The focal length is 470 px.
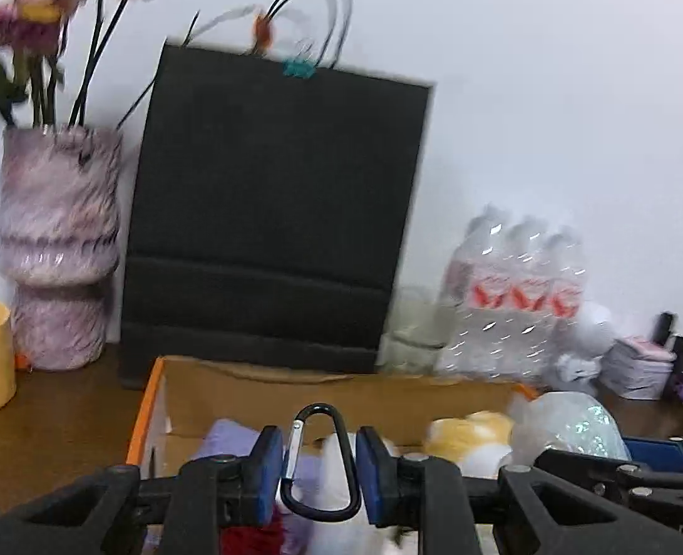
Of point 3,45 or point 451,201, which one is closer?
point 3,45

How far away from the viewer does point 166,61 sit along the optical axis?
369 mm

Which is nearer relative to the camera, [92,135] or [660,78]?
[92,135]

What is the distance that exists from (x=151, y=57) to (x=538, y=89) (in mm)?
484

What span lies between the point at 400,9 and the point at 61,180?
41.9 cm

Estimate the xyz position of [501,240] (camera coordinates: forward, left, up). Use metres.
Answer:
(0.560, -0.198, 0.049)

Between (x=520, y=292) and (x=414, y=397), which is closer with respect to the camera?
(x=414, y=397)

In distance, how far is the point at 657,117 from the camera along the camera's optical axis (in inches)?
23.90

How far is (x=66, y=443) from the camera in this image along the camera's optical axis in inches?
12.25

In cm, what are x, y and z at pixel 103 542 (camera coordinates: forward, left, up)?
(5.9, 3.8, -4.2)

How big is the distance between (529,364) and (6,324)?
64.0 cm

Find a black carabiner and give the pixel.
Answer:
[320,463]

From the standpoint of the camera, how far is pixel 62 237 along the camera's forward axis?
369 mm

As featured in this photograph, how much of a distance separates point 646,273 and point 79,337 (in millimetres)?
828

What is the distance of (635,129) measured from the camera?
604 mm

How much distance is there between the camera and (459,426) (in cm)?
34.8

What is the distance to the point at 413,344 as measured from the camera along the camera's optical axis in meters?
0.54

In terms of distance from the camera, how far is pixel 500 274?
1.816 ft
